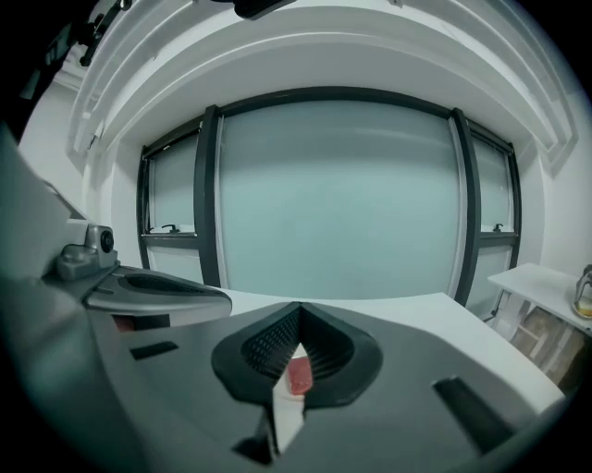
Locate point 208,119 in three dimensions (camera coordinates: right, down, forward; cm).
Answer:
(-56.0, -72.1, 62.3)

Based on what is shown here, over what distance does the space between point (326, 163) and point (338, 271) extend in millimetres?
586

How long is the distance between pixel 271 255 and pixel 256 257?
0.308ft

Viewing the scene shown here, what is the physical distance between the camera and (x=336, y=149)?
659 millimetres

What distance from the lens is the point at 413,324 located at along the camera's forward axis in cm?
24.7

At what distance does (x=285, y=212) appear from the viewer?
2.428ft

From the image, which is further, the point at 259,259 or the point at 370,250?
the point at 259,259

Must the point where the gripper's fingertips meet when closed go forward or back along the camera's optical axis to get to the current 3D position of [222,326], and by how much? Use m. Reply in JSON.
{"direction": "back", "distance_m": 0.046}

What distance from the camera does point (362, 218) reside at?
69.3cm

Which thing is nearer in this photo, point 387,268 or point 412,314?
point 412,314

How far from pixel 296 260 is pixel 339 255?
23.9 centimetres

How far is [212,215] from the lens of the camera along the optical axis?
75.1 centimetres

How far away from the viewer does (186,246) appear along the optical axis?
0.758m

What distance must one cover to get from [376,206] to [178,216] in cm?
133.1

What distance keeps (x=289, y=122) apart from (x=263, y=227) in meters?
0.626

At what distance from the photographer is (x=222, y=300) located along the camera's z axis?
10.2cm

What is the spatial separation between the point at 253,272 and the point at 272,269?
12.3cm

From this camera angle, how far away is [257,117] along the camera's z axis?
681 mm

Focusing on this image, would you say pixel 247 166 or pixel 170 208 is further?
pixel 170 208

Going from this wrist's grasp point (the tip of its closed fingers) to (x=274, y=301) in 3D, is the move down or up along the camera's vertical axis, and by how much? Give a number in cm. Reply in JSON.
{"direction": "down", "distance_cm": 14.2}

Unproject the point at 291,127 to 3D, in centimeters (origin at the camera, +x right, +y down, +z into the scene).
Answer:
(-4.2, -61.3, 66.9)

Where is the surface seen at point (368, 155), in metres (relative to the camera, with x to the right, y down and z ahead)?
(0.368, -0.428, 0.640)

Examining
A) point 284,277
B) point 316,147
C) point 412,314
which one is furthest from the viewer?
point 284,277

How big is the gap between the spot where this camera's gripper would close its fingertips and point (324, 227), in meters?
0.642

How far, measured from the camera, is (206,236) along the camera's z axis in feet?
2.344

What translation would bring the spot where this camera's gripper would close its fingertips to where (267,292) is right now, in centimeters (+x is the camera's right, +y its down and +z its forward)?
(-18.8, 29.7, 71.6)

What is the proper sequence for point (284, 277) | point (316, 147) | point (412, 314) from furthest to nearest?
point (284, 277) > point (316, 147) > point (412, 314)
